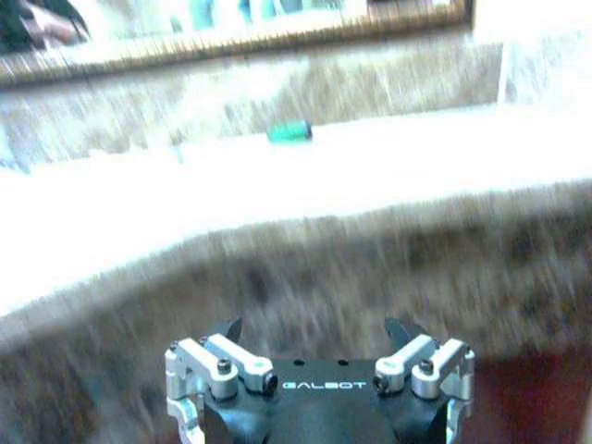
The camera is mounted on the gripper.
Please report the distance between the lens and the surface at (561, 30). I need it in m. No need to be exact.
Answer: The surface at (561, 30) sits about 0.54 meters away.
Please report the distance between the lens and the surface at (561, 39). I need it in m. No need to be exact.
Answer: The surface at (561, 39) sits about 0.54 meters away.
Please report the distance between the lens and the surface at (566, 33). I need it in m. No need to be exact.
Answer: The surface at (566, 33) sits about 0.53 meters away.
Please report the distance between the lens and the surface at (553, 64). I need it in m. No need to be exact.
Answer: The surface at (553, 64) sits about 0.55 meters away.
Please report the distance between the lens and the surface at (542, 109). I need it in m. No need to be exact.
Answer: The surface at (542, 109) sits about 0.57 meters away.
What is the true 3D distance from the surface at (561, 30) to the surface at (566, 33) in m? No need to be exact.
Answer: Roughly 0.01 meters in a straight line.
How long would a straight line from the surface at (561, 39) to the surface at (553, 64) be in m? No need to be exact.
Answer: Around 0.03 meters.
